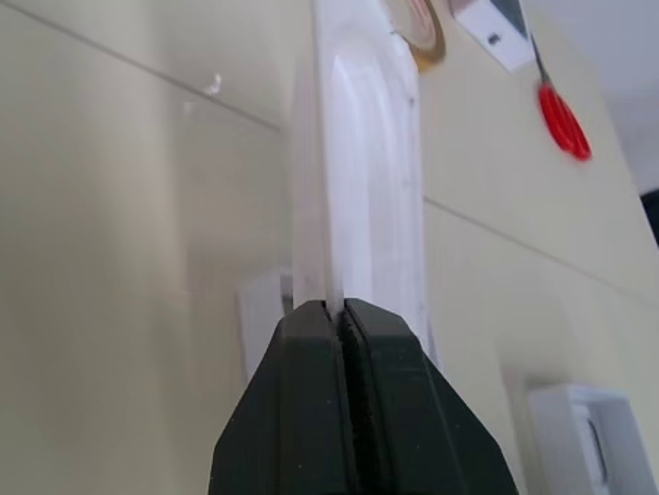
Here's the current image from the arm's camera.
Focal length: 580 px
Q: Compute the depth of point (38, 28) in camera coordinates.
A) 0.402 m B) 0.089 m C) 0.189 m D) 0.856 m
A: C
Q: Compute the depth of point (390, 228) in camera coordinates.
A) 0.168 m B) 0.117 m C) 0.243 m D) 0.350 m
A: A
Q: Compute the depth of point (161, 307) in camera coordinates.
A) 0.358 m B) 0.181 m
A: B
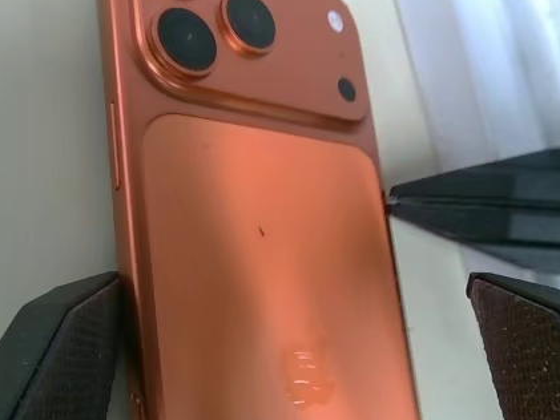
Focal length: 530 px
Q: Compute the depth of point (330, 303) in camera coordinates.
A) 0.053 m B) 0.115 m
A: B
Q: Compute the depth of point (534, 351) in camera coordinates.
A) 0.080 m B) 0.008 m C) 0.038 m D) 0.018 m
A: A
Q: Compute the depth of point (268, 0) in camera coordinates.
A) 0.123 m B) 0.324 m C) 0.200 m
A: A
